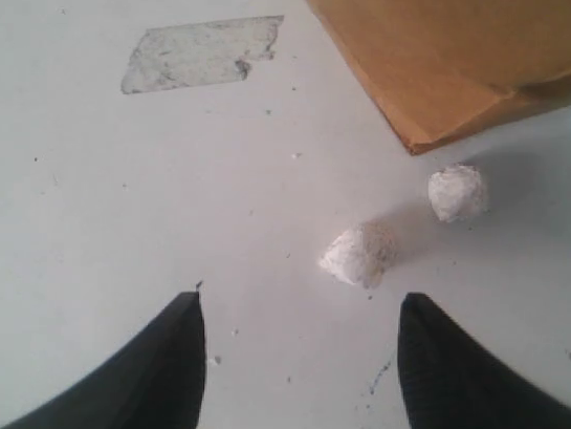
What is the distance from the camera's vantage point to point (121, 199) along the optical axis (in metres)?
0.156

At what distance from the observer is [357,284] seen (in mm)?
158

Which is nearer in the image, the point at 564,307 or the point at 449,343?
the point at 449,343

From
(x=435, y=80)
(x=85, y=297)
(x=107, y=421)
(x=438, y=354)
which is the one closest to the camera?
(x=107, y=421)

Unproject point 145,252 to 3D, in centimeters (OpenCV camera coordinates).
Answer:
(-4.2, 1.1, 15.5)

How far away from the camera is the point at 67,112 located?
157 millimetres

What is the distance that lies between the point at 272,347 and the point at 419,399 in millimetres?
60

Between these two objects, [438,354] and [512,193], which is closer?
[438,354]

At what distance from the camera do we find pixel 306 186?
0.525 ft

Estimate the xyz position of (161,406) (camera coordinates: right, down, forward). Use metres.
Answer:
(-0.020, 0.031, 0.087)

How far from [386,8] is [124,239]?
3.91 inches

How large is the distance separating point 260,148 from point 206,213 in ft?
0.085

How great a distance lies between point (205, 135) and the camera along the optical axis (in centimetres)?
15.9

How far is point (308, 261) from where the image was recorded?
15.8 centimetres

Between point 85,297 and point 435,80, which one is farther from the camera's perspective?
point 85,297

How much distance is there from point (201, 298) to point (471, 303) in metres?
0.083

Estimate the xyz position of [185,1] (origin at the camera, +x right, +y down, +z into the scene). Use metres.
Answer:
(-0.032, -0.068, 0.163)

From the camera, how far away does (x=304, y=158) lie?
0.161 metres

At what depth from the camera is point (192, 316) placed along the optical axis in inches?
4.10

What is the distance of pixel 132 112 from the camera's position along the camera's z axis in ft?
0.520

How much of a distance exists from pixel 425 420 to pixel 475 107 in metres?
0.067

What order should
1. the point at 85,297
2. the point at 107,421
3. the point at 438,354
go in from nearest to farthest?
the point at 107,421
the point at 438,354
the point at 85,297

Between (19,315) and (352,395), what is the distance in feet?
0.325
